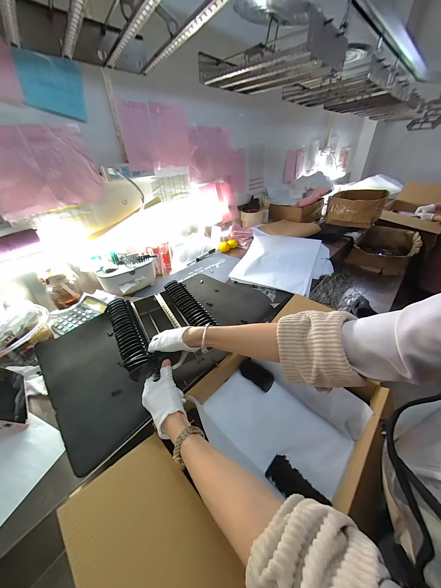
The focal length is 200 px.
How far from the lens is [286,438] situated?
1.531 feet

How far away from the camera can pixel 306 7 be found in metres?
0.451

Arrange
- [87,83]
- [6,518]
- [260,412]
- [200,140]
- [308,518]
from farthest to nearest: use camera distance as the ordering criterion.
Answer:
[200,140], [87,83], [260,412], [6,518], [308,518]

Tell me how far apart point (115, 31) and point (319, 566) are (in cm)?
85.1

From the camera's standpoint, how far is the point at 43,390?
0.467m

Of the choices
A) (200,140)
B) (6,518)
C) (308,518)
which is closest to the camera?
(308,518)

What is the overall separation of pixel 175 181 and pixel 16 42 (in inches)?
23.86

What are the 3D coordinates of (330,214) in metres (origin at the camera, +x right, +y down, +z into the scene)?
(0.670, -0.480, 1.223)

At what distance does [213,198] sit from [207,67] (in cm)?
50.7

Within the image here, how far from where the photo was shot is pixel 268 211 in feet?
4.322

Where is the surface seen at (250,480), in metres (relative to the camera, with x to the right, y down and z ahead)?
(0.040, 0.243, 0.262)

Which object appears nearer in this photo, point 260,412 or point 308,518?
point 308,518

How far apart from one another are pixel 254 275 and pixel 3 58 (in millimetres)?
905

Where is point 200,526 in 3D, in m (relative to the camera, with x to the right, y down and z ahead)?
(-0.029, 0.345, 0.299)

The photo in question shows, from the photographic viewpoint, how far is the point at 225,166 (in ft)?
3.498

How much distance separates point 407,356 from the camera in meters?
0.228

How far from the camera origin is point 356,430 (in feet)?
1.452

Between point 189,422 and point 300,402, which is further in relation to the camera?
point 300,402

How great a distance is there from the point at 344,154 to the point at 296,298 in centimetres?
238.2

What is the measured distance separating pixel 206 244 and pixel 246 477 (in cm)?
101.2

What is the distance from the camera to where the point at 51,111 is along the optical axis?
1.914 ft

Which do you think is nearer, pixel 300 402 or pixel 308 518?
pixel 308 518

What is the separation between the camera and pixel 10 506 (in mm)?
318
